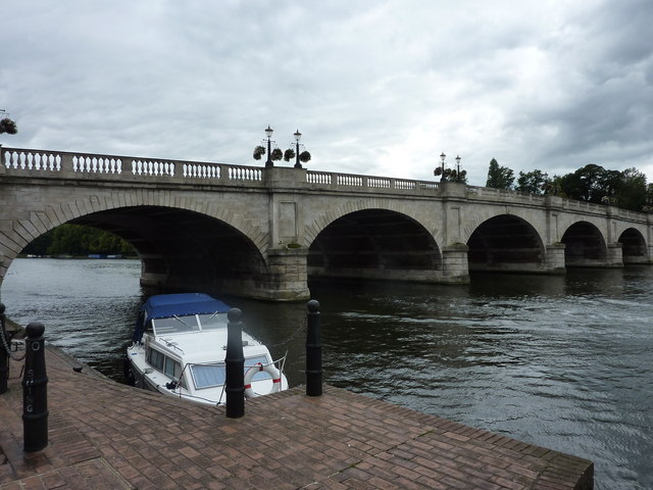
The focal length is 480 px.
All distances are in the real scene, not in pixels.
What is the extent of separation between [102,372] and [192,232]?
1701 cm

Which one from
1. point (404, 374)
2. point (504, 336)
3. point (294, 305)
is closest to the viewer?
point (404, 374)

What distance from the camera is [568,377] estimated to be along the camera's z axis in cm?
1181

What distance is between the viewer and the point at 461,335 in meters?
17.0

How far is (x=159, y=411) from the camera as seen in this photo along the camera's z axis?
6.09 meters

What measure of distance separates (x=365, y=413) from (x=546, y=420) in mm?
4869

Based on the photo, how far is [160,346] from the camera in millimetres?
10734

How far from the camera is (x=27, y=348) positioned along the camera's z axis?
194 inches

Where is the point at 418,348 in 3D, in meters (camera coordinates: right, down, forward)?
(2.88, 3.23, 15.07)

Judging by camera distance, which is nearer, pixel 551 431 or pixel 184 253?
pixel 551 431

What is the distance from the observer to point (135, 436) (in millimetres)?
5250

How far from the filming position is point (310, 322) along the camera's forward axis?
6.75 m

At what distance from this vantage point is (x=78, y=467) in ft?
14.7

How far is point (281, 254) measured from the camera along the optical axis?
966 inches

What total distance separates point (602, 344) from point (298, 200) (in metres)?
15.7

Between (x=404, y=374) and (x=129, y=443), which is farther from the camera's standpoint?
(x=404, y=374)

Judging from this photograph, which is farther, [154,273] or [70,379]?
[154,273]

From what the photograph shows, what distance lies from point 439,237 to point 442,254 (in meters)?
1.25

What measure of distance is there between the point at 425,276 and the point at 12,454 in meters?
31.8

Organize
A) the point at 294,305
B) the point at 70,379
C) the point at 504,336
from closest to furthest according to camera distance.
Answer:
1. the point at 70,379
2. the point at 504,336
3. the point at 294,305

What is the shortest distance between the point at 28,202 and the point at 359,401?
55.8 ft

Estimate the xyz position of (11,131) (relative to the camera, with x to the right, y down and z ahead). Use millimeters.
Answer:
(-11785, -4259, 18094)

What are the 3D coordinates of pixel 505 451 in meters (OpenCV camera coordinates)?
(1.84, 2.12, 4.97)
